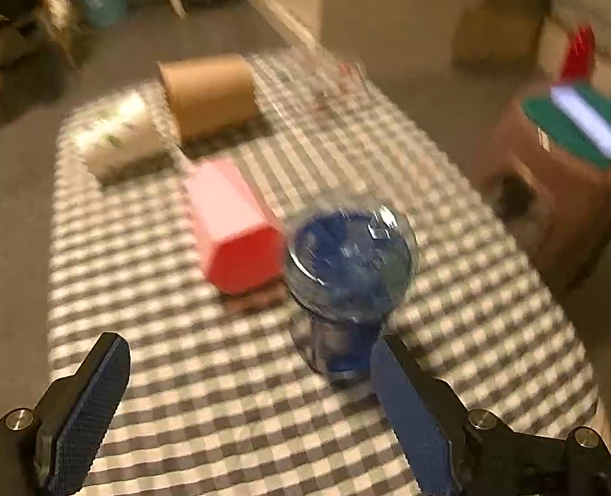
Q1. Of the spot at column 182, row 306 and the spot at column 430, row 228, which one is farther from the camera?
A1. spot at column 430, row 228

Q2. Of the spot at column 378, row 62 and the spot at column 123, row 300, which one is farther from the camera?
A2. spot at column 378, row 62

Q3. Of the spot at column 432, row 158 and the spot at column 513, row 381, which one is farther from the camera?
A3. spot at column 432, row 158

